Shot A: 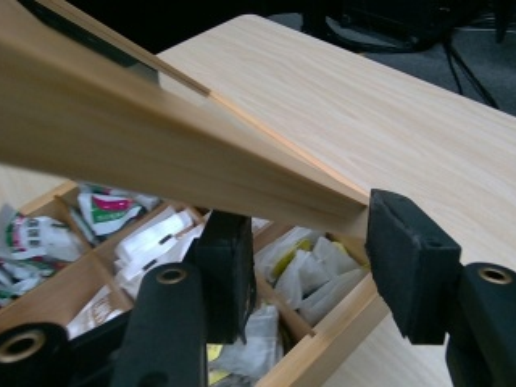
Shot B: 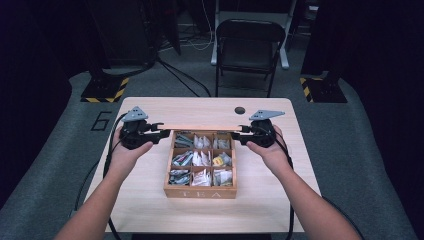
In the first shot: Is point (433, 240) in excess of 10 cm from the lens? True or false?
False.

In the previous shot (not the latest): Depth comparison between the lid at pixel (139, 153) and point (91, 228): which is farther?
Point (91, 228).

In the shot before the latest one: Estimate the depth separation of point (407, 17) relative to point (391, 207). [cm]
Approx. 145.5 cm.

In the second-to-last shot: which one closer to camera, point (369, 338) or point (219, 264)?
Point (219, 264).

